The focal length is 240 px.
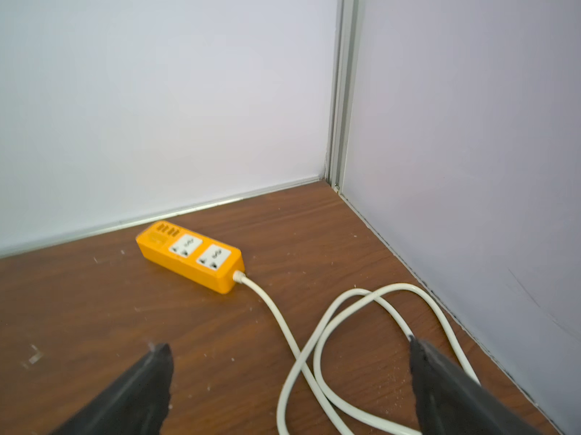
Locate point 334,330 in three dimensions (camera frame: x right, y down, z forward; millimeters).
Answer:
(50, 120, 278)

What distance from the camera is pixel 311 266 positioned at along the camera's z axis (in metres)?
0.349

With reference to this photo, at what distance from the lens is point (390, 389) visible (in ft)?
0.748

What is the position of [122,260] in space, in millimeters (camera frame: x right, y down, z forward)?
(-263, 63, 375)

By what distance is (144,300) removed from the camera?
1.037ft

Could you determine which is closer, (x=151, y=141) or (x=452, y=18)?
(x=452, y=18)

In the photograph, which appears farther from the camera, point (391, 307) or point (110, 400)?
point (391, 307)

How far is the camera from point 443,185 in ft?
1.007

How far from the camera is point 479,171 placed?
0.264 meters

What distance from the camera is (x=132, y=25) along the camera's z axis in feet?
1.010

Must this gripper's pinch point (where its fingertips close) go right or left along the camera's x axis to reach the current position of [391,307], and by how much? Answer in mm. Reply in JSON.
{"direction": "right", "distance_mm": 119}

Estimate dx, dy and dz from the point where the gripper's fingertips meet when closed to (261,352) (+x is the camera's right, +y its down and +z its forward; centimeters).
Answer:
(-3.0, 8.4, 16.6)

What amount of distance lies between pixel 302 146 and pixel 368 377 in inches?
14.74

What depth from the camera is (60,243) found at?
1.358 ft

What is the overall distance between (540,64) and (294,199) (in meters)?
0.356

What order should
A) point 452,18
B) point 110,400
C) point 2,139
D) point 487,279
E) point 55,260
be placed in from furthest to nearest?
point 55,260 → point 2,139 → point 487,279 → point 452,18 → point 110,400

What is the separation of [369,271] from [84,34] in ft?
1.512

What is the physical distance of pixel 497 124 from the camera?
237 mm

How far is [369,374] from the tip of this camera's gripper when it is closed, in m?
0.188

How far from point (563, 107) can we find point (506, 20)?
8.5cm

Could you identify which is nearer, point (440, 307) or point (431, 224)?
point (440, 307)

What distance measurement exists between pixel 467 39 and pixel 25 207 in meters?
0.621

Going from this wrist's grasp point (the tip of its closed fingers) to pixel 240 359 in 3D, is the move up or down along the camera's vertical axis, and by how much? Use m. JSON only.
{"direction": "down", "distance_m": 0.089}

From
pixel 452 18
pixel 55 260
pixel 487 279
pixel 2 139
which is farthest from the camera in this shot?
pixel 55 260

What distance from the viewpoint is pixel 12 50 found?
284 millimetres

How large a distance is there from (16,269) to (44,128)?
21.3 cm

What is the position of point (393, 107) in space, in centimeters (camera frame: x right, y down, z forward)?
(14.6, -14.6, 35.3)
